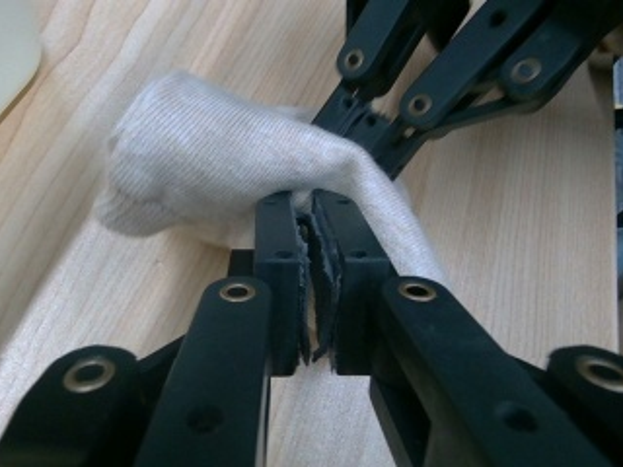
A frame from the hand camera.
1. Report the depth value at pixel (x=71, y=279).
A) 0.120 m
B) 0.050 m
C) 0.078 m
A
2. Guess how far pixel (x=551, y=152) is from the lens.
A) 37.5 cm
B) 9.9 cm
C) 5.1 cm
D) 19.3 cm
D
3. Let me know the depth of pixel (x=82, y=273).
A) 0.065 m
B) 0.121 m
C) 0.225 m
B
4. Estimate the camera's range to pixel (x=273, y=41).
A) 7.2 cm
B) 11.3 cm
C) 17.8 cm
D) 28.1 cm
C
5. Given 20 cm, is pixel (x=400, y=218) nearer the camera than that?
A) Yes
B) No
A
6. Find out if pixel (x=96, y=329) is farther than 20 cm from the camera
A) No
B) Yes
A
